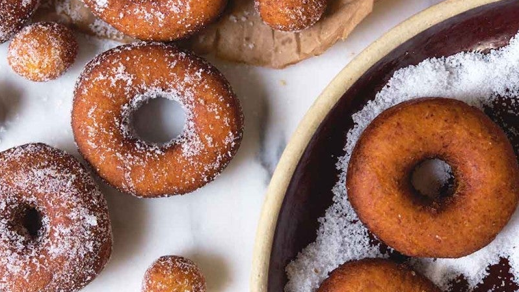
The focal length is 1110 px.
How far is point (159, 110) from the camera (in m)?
0.569
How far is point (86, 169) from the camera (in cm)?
56.0
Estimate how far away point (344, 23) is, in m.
0.548
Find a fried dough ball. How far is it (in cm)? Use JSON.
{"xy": [290, 0], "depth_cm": 52.9}
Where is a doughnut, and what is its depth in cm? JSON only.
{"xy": [134, 90], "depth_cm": 54.6}
